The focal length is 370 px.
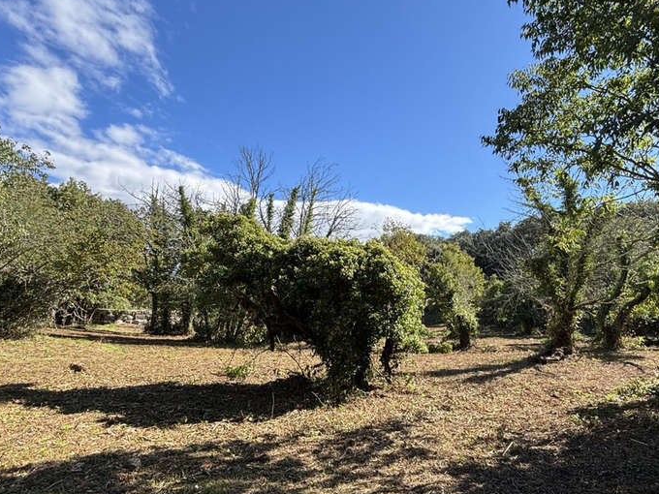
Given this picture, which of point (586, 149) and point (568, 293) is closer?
point (586, 149)

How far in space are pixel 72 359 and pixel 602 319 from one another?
1604 cm

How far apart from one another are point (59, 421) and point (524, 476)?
583cm

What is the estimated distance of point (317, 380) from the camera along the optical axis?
684cm

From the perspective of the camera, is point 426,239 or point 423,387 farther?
point 426,239

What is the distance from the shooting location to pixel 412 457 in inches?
146

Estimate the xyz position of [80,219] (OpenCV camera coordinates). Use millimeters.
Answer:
(-8280, -753, 15081)

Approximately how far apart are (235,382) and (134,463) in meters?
4.09

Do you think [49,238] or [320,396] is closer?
[320,396]

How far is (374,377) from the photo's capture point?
6965 mm

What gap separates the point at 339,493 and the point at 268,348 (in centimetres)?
412

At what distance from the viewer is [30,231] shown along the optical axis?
45.1ft

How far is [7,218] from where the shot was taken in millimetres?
13973

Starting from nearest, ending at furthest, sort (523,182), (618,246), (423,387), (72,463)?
(72,463), (423,387), (523,182), (618,246)

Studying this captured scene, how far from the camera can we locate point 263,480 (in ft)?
11.2

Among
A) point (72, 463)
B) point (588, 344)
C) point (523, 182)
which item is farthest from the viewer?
point (588, 344)

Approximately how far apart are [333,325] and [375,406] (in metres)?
1.46

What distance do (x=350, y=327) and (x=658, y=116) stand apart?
211 inches

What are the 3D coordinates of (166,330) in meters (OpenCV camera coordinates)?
(-7.83, 4.49, 20.46)

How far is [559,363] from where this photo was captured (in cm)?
878

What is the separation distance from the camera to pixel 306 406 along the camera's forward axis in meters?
5.96

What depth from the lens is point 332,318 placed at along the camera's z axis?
6.02 m

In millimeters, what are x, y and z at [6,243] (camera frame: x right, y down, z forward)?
(-9149, 98, 13059)
